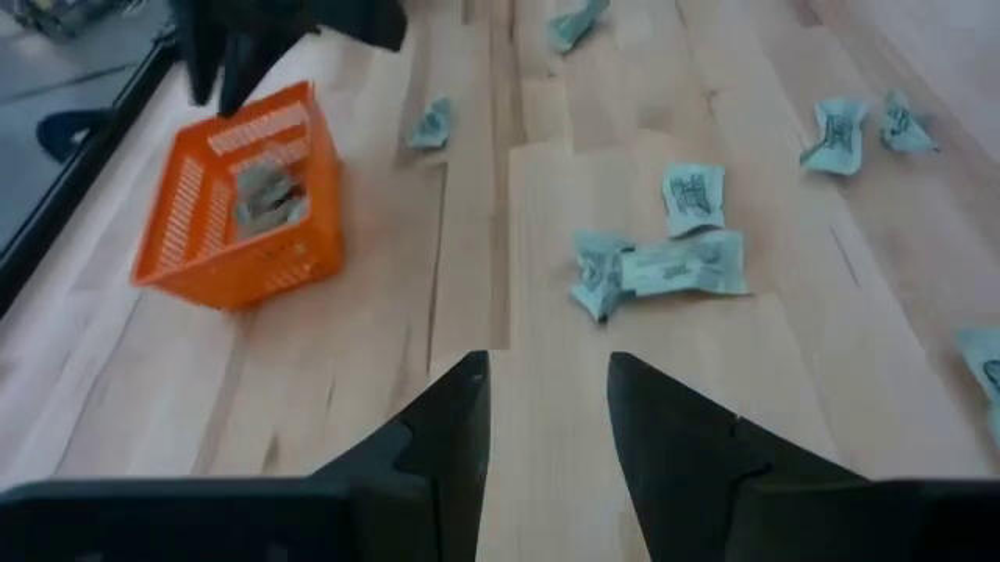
Question: Starting from the centre of the picture, which direction leads toward the basket at (x=224, y=272), left or right?
Answer: left

Question: Moving the basket at (x=224, y=272) which way, left or right, would make it more off-centre in the picture?
Answer: left

